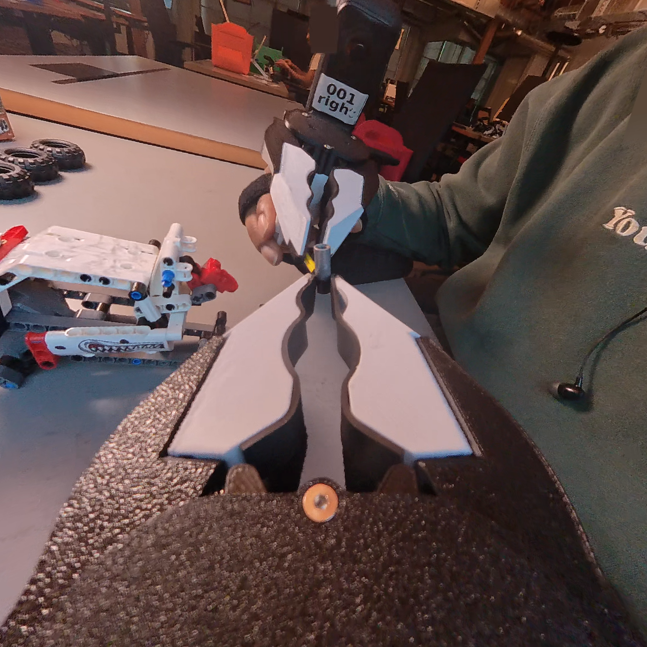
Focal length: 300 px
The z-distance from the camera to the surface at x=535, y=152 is 28.9 cm.
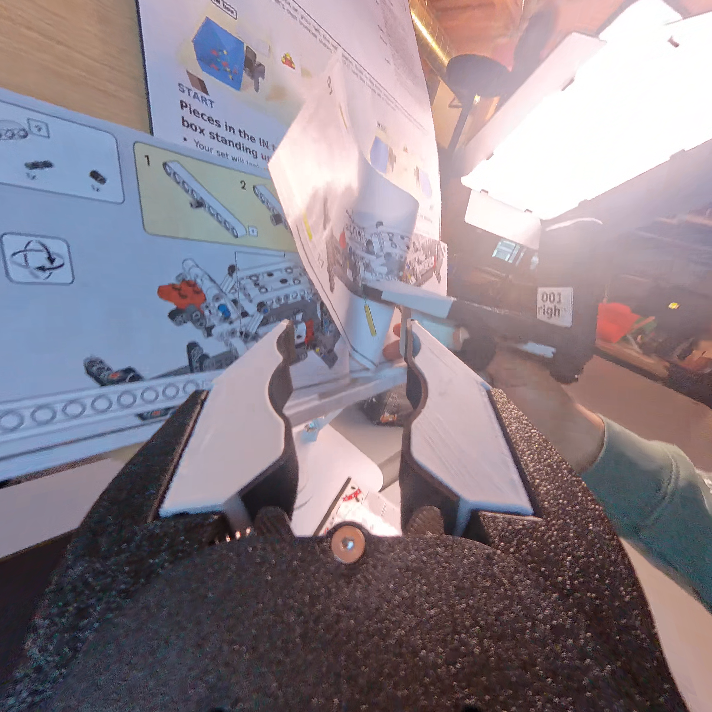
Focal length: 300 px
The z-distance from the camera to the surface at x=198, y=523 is 5.9 cm.
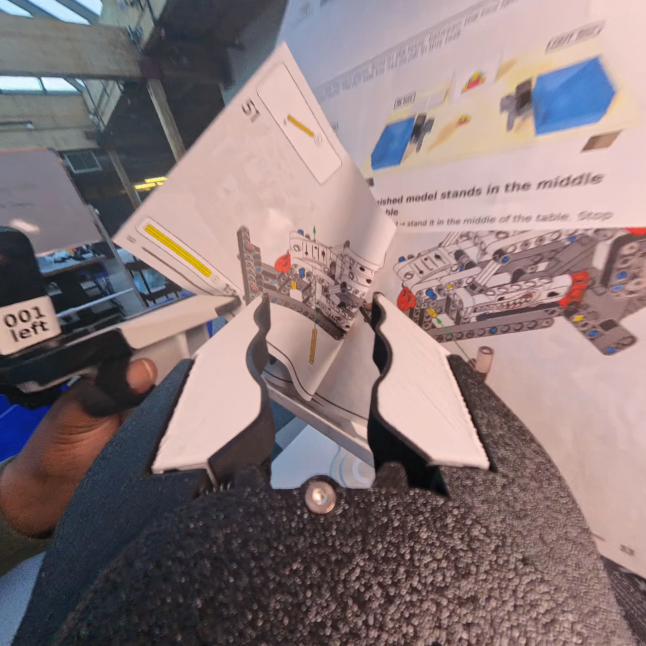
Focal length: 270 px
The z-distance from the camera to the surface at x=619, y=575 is 15.6 cm.
